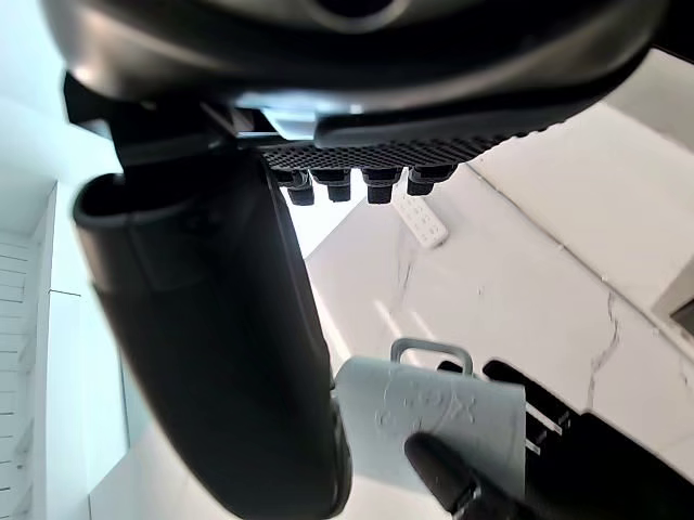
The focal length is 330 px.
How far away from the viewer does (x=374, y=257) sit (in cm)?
94.8

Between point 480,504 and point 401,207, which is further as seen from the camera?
point 401,207

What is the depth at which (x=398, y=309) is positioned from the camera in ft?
2.84

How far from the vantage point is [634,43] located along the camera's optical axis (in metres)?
0.04

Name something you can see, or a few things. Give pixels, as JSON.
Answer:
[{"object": "small handle", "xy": [431, 349]}]

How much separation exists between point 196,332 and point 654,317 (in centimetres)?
74.6

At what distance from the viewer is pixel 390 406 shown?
19.8 centimetres

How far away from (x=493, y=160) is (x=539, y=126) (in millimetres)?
693

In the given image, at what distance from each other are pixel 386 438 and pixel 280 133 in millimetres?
183

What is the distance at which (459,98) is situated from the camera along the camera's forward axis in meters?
0.05

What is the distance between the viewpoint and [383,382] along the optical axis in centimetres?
20.9

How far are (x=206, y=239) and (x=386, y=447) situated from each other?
18.7cm

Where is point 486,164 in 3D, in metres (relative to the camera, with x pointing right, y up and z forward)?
(0.294, 0.221, 0.715)

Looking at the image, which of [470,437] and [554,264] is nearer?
[470,437]

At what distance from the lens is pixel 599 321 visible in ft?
1.99

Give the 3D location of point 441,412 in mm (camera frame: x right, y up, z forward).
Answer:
(52, -84, 188)

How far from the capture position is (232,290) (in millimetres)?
50

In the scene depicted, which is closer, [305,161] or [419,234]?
[305,161]
